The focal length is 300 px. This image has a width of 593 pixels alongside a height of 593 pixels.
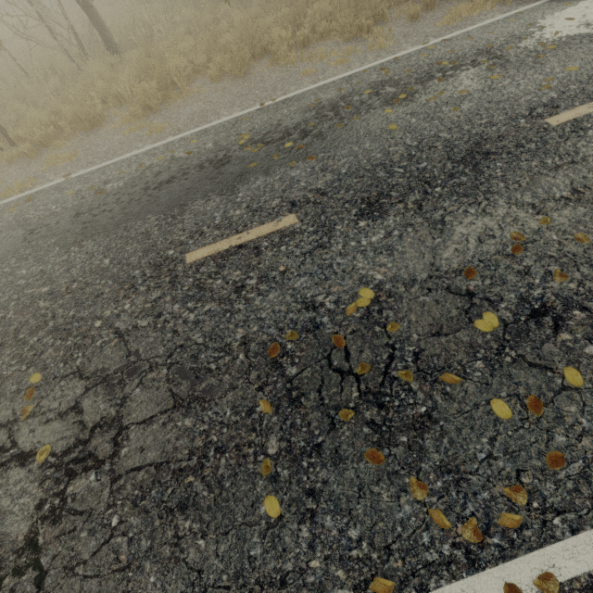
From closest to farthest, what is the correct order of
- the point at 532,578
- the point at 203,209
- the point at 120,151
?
the point at 532,578, the point at 203,209, the point at 120,151

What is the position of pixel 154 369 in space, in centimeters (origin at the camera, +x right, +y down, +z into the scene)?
(-145, 74, 302)

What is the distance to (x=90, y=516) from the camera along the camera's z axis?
244 cm

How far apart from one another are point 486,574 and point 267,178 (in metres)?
4.62

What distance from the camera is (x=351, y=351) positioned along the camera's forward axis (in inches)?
108

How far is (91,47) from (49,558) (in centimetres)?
1396

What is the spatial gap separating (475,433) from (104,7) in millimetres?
23046

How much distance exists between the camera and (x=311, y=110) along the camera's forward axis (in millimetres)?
5336

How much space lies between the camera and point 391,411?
2422 millimetres

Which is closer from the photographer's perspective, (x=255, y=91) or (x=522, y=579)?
(x=522, y=579)

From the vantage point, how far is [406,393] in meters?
2.47

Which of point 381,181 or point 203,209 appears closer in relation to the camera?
point 381,181

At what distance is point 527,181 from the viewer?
3383 mm

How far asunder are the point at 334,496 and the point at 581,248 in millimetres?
3182

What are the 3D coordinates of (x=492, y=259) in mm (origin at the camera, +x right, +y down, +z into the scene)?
(1947, -364, 2945)

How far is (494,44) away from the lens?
532cm

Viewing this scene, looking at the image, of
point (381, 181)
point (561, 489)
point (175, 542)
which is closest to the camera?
point (561, 489)

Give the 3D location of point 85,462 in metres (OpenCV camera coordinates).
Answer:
(-1.90, 1.50, 2.67)

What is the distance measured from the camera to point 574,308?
101 inches

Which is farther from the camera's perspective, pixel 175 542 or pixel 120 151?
pixel 120 151

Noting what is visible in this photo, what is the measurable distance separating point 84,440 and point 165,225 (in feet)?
9.18

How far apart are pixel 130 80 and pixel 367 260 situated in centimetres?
986

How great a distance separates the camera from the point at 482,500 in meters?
2.05
